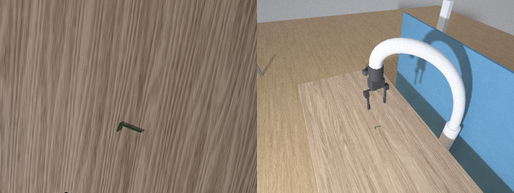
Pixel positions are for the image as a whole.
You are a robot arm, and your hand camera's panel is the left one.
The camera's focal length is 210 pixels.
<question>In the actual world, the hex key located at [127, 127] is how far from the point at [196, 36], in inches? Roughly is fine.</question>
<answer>7 in</answer>
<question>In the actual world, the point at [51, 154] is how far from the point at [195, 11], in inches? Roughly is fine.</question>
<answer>13 in</answer>
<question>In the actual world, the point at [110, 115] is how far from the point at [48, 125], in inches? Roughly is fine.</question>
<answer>4 in</answer>
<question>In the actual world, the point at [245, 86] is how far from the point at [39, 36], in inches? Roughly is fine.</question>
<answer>13 in</answer>
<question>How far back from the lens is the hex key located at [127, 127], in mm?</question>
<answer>340 mm</answer>
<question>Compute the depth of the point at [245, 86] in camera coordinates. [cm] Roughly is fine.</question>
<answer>34 cm</answer>
